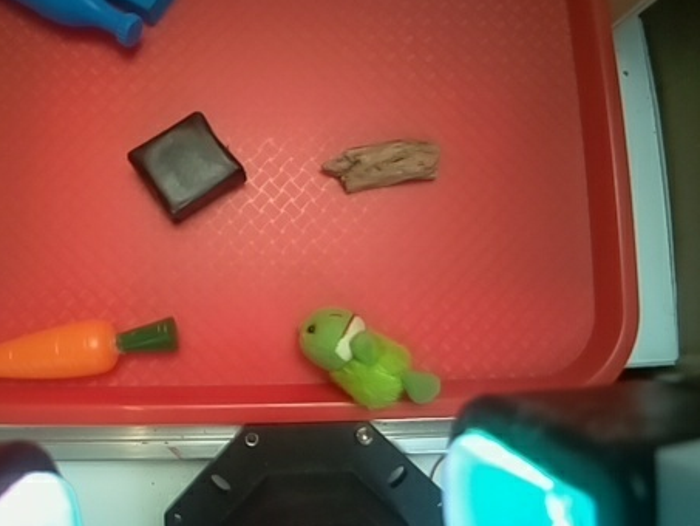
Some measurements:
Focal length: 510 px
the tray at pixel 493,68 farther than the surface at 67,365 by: 8.2 cm
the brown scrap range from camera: 29.3 cm
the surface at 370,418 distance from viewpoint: 27.5 cm
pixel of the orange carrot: 62,351
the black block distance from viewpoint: 26.2 cm
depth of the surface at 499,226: 31.6 cm
